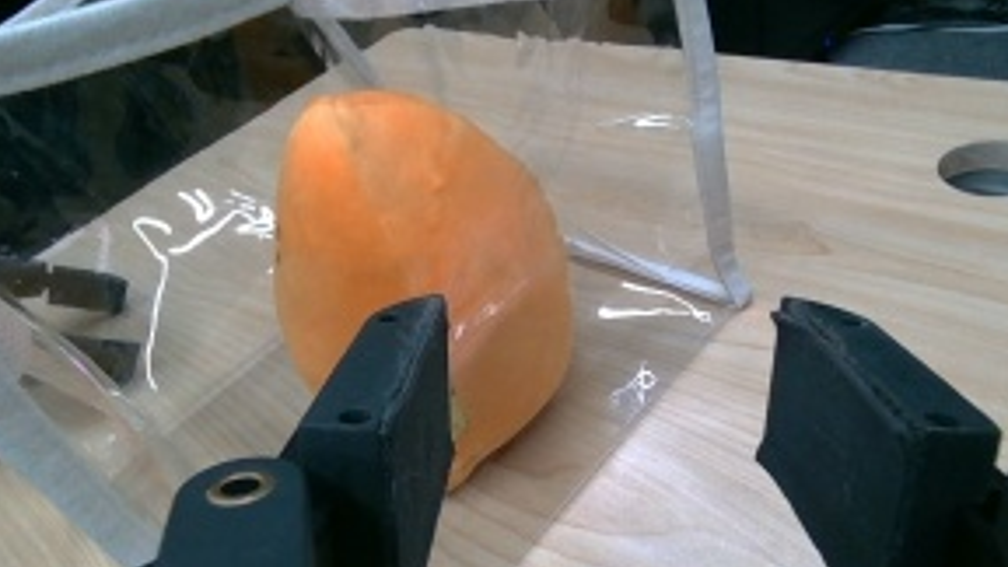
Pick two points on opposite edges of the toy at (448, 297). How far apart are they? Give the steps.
Actual size ~ 12.5 cm
Opposite edges: (280, 178), (563, 378)
Size in the image = sqrt((563 - 280)**2 + (378 - 178)**2) = 347 px
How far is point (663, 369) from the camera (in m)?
0.323
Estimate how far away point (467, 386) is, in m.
0.257
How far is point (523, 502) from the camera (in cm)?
29.1
